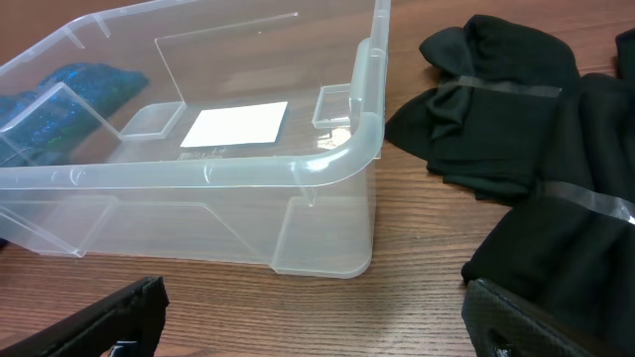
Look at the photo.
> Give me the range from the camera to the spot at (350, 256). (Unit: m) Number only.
0.210
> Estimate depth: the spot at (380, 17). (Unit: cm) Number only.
20.9
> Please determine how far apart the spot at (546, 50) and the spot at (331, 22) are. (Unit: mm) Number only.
208
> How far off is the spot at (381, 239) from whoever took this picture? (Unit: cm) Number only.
24.7
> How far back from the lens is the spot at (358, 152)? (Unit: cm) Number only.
13.1
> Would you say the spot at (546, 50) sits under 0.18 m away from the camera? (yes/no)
No.
